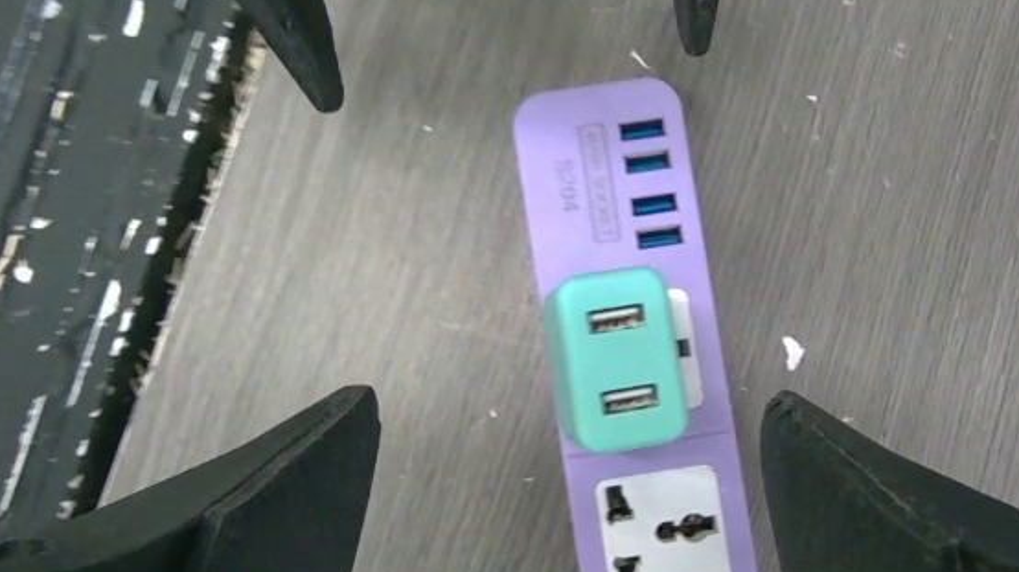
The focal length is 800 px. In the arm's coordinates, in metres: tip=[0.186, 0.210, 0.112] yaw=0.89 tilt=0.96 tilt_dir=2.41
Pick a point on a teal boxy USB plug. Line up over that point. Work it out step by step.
Teal boxy USB plug: pixel (613, 352)
Spot straight below the gripper: (555, 402)
Offset right in the image ≈ 0.013 m
Offset up in the image ≈ 0.011 m
Image right, in the arm's axes = (cos(yaw), sin(yaw)) = (cos(0.89), sin(0.89)) = (0.629, 0.777)
Image up, in the arm's axes = (-sin(yaw), cos(yaw)) = (-0.777, 0.629)
Move = offset right * image right + offset up * image up = 0.013 * (0.629, 0.777) + 0.011 * (-0.777, 0.629) = (0.000, 0.017) m
Target = tip + move = (0.186, 0.210) + (0.000, 0.017) = (0.186, 0.227) m
Length of the move = sqrt(0.000^2 + 0.017^2) = 0.017 m
Already lined up (within 0.02 m)? 0.017 < 0.02, so yes
